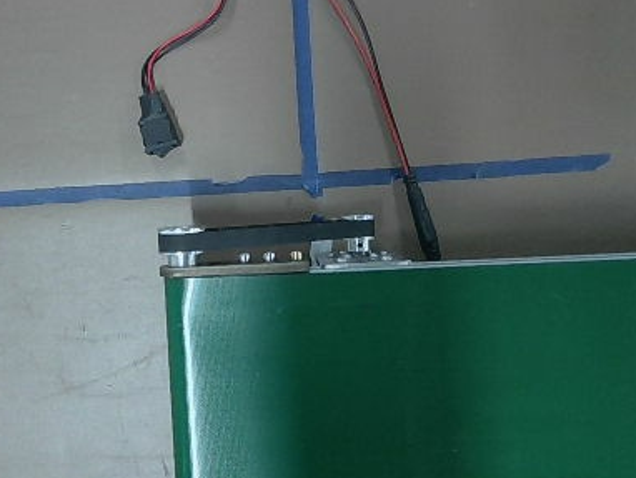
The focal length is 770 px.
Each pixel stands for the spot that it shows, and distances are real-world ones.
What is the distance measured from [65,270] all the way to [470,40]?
289mm

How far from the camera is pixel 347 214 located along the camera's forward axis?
0.486 meters

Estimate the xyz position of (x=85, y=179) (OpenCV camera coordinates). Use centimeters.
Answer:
(-14.5, -3.8, 47.3)

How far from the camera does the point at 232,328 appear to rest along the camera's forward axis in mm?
414

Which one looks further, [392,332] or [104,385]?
[104,385]

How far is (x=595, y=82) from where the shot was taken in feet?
1.601

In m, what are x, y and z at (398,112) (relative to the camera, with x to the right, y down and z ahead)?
(0.050, -0.078, 0.482)

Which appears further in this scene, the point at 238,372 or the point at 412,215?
the point at 412,215

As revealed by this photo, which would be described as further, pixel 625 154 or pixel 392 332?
pixel 625 154

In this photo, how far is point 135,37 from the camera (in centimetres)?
46.7

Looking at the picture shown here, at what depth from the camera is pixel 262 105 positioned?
0.476 m

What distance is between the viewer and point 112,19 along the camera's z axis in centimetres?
46.5

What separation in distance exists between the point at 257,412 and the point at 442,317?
112mm

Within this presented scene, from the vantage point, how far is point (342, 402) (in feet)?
1.384

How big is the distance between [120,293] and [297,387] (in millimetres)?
137

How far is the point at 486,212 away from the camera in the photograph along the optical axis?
49.1 cm

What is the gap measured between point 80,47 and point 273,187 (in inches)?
5.81

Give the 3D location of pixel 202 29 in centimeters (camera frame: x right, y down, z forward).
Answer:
(-7.1, -12.9, 46.9)

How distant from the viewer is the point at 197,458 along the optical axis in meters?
0.419

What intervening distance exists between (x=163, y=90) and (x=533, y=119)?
22.9 centimetres
